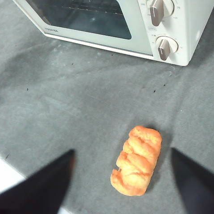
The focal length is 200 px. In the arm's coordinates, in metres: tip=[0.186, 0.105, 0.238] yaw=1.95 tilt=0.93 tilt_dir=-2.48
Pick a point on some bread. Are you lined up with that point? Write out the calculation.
Bread: at (137, 159)
Where the gripper would land if lowered straight down: (170, 193)
Gap right in the image ≈ -0.038 m
Gap up in the image ≈ 0.041 m
Image right, in the arm's axes = (cos(yaw), sin(yaw)) = (cos(1.95), sin(1.95)) = (-0.370, 0.929)
Image up, in the arm's axes = (-sin(yaw), cos(yaw)) = (-0.929, -0.370)
Move = gap right × image right + gap up × image up = -0.038 × (-0.370, 0.929) + 0.041 × (-0.929, -0.370) = (-0.024, -0.050) m
Target = tip + move = (0.186, 0.105) + (-0.024, -0.050) = (0.162, 0.055) m
Distance to move = √((-0.024)² + (-0.050)²) = 0.055 m
Lined up (within 0.02 m)? 0.055 ≥ 0.02, so no
